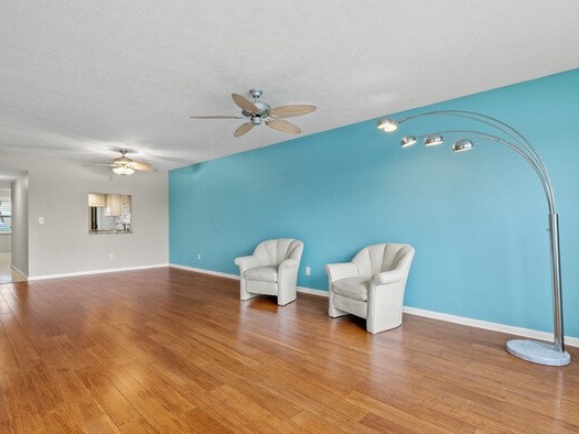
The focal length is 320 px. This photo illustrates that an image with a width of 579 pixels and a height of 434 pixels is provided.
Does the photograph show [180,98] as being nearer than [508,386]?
No

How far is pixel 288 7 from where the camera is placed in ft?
6.84

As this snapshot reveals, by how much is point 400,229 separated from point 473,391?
2.18m

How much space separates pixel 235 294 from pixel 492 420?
12.6 ft

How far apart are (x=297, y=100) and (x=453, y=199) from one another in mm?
2120

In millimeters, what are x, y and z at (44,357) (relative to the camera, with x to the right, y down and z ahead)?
(-2113, 1215, 2679)

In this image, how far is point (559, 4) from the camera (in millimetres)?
2128

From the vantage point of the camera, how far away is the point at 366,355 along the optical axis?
9.01 feet

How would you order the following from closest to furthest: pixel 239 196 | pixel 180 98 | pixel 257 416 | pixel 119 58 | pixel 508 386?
pixel 257 416 < pixel 508 386 < pixel 119 58 < pixel 180 98 < pixel 239 196

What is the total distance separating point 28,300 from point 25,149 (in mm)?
2873

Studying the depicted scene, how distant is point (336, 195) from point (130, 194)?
5503mm

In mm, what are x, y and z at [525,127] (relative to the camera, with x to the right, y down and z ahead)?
(2364, -898, 3212)

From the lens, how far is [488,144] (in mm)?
3428

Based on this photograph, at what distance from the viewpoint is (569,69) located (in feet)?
9.81

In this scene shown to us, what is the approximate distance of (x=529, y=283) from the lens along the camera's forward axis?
3.14 meters

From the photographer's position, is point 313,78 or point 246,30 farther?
point 313,78

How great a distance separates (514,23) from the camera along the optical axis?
2313 mm

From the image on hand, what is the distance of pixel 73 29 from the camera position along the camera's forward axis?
2.27 m

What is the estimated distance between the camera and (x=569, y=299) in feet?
9.70

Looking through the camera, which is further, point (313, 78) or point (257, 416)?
point (313, 78)

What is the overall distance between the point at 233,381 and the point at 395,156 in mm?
3230

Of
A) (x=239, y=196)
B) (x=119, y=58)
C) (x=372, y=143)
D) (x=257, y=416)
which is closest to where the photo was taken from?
(x=257, y=416)

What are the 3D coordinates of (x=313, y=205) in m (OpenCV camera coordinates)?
(0.39, -0.18, 5.06)
